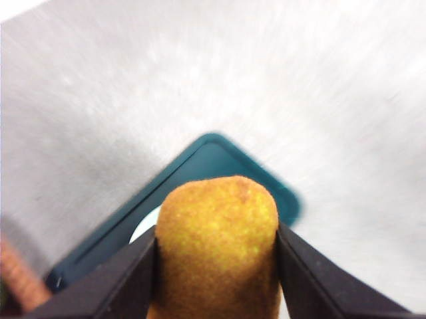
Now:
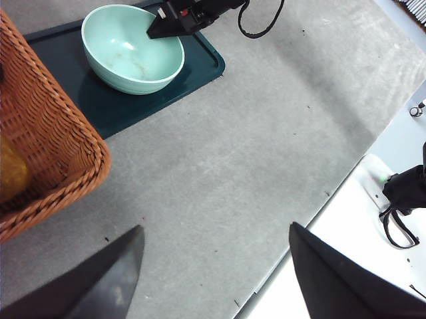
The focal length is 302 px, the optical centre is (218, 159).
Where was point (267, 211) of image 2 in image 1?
out of view
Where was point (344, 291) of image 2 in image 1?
on the gripper
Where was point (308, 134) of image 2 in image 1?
out of view
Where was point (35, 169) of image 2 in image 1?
out of view
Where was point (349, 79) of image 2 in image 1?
out of view
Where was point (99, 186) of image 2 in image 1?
out of view
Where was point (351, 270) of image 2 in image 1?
on the gripper
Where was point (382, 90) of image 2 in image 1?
out of view
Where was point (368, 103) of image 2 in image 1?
out of view
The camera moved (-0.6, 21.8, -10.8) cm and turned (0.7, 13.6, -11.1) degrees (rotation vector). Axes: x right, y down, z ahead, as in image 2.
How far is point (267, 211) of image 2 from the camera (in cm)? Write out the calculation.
Match in image 1: out of view, so can't triangulate
Estimated depth ≈ 40.8 cm
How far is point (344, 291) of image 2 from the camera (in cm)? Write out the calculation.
Match in image 1: it moves with the camera, so can't triangulate
Estimated depth ≈ 7.8 cm
